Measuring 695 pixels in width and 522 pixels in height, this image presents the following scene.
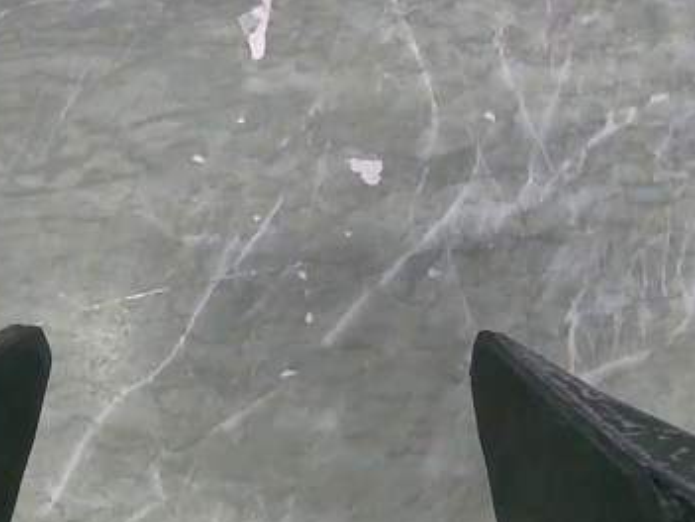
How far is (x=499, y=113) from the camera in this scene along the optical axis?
0.994 feet

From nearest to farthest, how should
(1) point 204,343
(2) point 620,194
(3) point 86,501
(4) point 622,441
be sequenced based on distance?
(4) point 622,441
(3) point 86,501
(1) point 204,343
(2) point 620,194

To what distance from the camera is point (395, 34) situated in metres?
0.315

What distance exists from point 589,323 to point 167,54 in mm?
189

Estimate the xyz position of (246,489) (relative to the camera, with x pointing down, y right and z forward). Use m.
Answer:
(0.072, -0.032, 0.243)

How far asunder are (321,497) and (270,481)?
0.017 meters

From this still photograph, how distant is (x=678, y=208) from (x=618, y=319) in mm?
51

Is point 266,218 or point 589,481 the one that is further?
point 266,218

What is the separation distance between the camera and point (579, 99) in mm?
308

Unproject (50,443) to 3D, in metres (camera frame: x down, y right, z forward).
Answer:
(0.059, -0.096, 0.244)

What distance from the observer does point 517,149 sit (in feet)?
0.976

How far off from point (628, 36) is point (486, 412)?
22.9 centimetres

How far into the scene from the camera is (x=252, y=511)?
0.241 metres

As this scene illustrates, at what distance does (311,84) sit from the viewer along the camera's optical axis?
30.3cm

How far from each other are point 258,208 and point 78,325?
7.6cm

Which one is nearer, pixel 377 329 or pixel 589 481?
pixel 589 481

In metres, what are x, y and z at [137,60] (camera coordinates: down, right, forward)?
(-0.080, -0.084, 0.302)

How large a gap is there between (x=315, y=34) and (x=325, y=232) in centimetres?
8.8

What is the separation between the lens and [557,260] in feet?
0.921

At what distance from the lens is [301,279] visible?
0.271 metres

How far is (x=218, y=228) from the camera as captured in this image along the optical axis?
0.908 ft

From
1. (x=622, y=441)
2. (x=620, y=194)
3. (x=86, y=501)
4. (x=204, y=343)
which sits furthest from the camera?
(x=620, y=194)

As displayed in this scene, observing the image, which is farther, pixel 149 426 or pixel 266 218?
pixel 266 218
